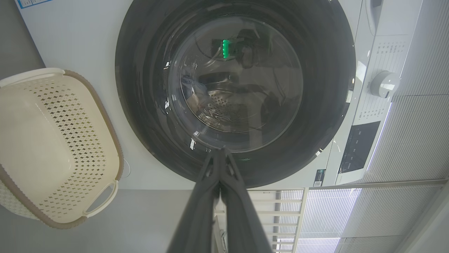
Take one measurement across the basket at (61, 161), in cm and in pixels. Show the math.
Real size ≈ 30.8 cm
Endpoints: (61, 69), (61, 228)
Apparent size = 228 - 69 = 159 px
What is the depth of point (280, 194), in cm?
63.6
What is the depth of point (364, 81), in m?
0.362
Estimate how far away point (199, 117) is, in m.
0.426
